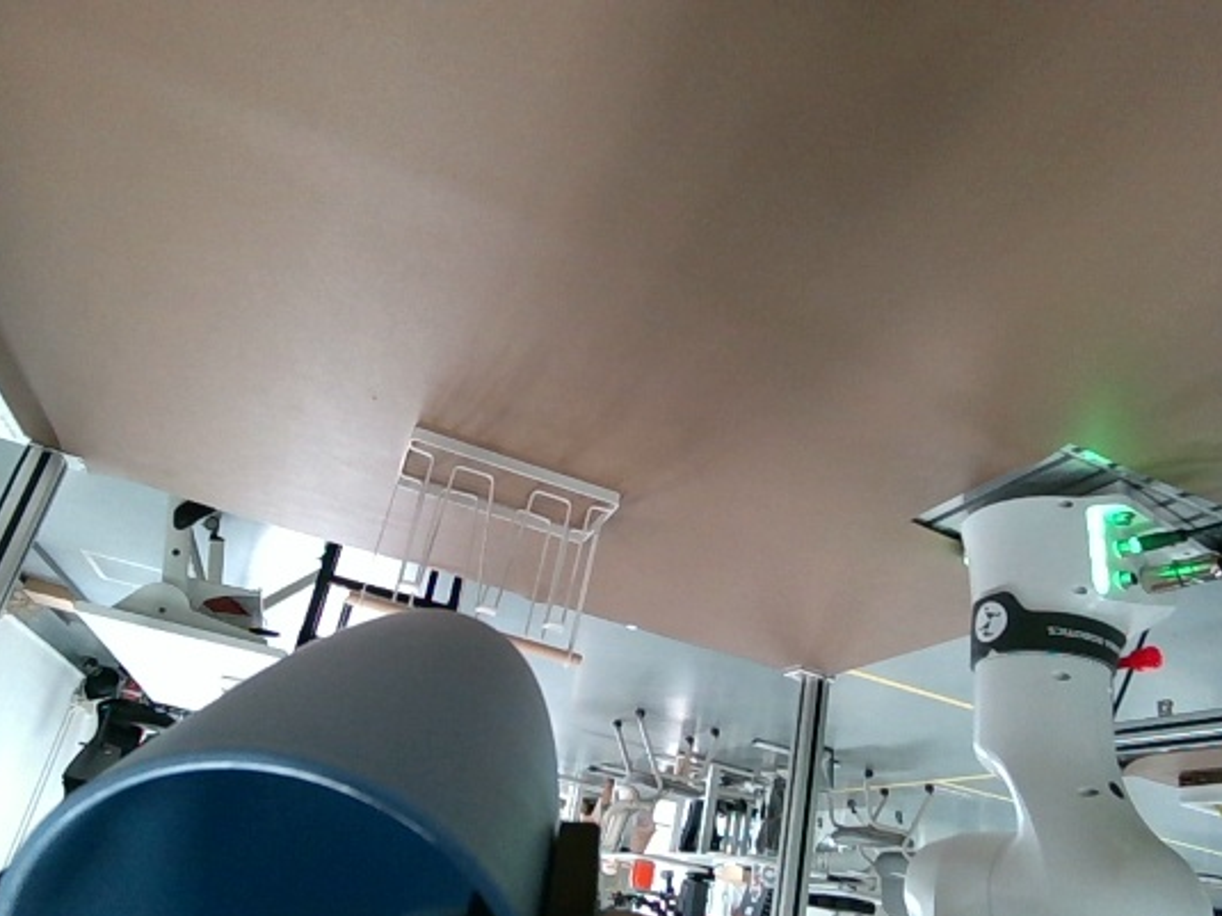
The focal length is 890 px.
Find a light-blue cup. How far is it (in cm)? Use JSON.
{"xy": [368, 786], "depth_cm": 11.3}
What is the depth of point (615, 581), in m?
1.224
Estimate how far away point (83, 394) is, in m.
0.980
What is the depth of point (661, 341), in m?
0.689
